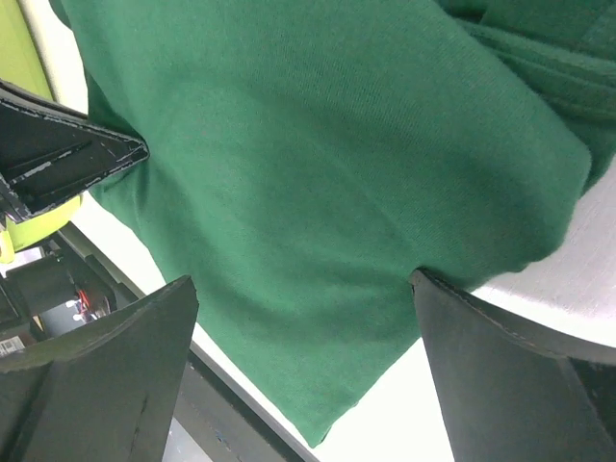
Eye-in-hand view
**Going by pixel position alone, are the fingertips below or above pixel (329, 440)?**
above

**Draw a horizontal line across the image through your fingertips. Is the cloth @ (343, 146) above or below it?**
above

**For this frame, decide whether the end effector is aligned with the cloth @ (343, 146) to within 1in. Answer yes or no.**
no

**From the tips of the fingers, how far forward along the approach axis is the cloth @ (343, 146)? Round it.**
about 3cm

